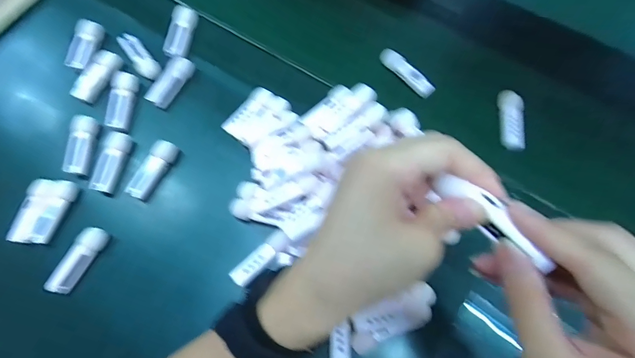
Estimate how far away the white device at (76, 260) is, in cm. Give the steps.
Opposite edges: (100, 228), (51, 292)
Physical size ≈ 7.7 cm
Size in the image = sqrt((100 - 51)^2 + (292 - 228)^2) = 81 px
Focal length ≈ 350 px
Depth = focal length * physical size / size in the image = 350 * 7.7 / 81 = 33.3 cm
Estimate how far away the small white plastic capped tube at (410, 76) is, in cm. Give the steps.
Opposite edges: (381, 51), (431, 94)
Physical size ≈ 7.6 cm
Size in the image = sqrt((431 - 381)^2 + (94 - 51)^2) = 66 px
Depth = focal length * physical size / size in the image = 350 * 7.6 / 66 = 40.3 cm
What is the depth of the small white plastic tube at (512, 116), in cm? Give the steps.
Opposite edges: (510, 90), (511, 150)
Physical size ≈ 6.6 cm
Size in the image = sqrt((511 - 510)^2 + (150 - 90)^2) = 60 px
Depth = focal length * physical size / size in the image = 350 * 6.6 / 60 = 38.5 cm
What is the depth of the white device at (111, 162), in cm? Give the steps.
Opposite edges: (121, 132), (100, 192)
Physical size ≈ 6.7 cm
Size in the image = sqrt((121 - 100)^2 + (192 - 132)^2) = 64 px
Depth = focal length * physical size / size in the image = 350 * 6.7 / 64 = 36.6 cm
